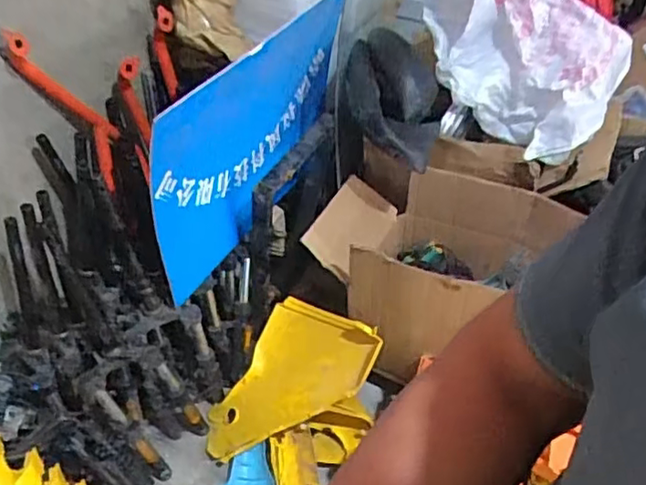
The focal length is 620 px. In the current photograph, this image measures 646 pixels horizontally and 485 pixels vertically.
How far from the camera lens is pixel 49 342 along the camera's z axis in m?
1.231

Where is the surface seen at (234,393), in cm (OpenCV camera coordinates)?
(-20.9, 35.7, 144.7)

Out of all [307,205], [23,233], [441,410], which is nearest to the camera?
[441,410]

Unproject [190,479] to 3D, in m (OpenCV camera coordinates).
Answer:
(-0.308, 0.549, 1.399)

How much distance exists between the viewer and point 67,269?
1198 millimetres

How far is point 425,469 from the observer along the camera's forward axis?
347 millimetres

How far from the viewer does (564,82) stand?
1.393 metres

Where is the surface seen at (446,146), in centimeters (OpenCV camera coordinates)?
(26.3, -20.1, 136.5)

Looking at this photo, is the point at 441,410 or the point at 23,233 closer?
the point at 441,410

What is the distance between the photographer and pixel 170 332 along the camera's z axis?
135.8 cm

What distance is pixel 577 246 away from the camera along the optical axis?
33.4cm

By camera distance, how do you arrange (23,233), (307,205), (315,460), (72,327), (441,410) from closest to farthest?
(441,410) < (23,233) < (72,327) < (315,460) < (307,205)

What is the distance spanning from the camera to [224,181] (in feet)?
4.281

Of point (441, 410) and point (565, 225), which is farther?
point (565, 225)

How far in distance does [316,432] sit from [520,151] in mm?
771

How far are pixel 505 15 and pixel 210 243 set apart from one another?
81.5 cm

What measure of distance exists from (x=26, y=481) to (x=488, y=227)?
1.074 m

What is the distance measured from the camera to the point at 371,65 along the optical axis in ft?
4.736

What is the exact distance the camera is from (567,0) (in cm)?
141.4

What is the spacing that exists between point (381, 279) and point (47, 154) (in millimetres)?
694

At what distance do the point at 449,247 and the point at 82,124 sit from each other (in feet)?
2.791

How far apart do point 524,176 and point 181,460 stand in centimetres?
100.7

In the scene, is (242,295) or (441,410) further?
(242,295)
